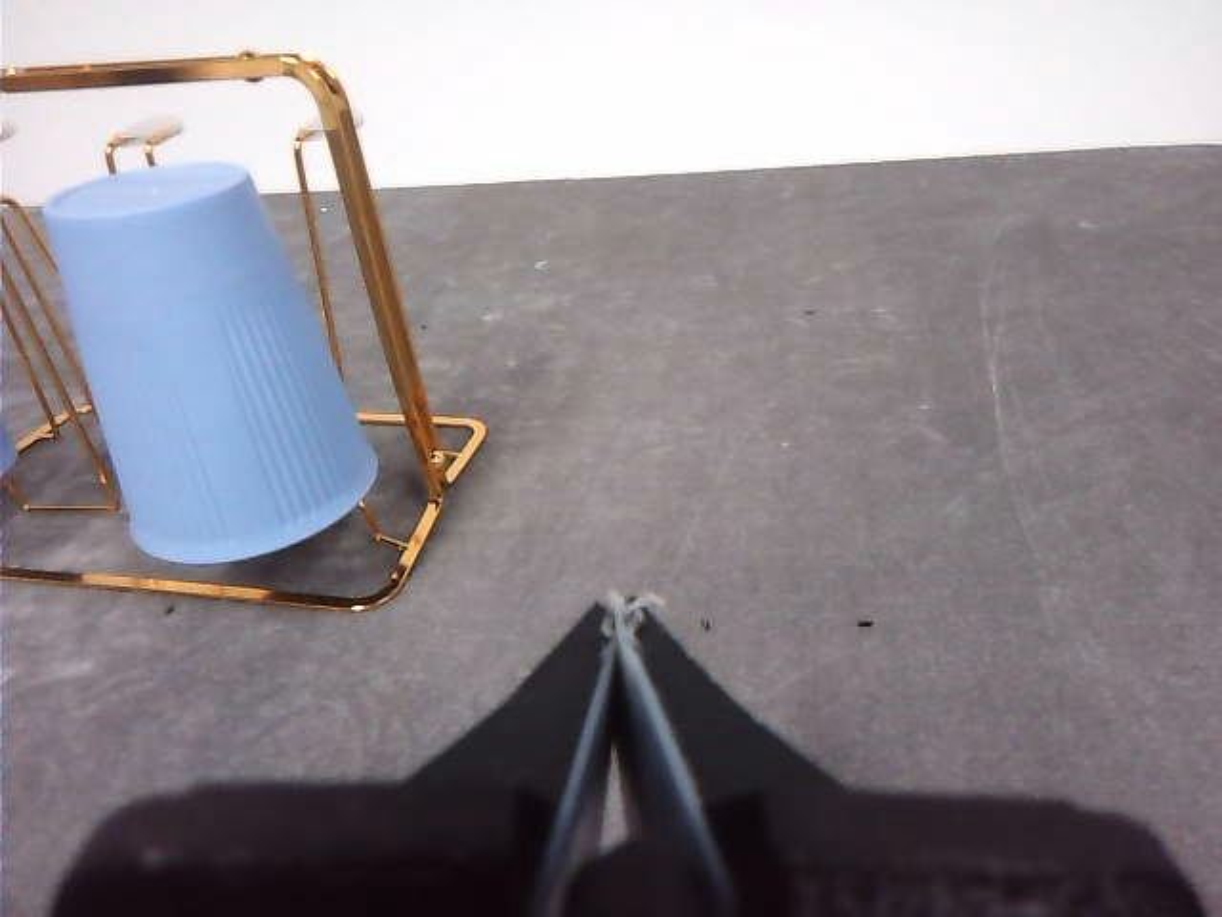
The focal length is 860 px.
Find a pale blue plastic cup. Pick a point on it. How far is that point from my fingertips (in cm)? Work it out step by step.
Where the fingertips would meet: at (632, 662), depth ≈ 12.3 cm
Pale blue plastic cup: at (235, 438), depth ≈ 25.7 cm
Forward = object depth - fingertip depth = 25.7 - 12.3 = 13.4 cm
Right of the fingertips ≈ -11.7 cm
Down from the fingertips ≈ -3.5 cm
Total distance = √(forward² + right² + down²) = √(13.4² + (-11.7)² + (-3.5)²) = 18.1 cm
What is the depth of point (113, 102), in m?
0.718
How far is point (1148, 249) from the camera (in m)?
0.516
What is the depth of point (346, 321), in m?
0.518
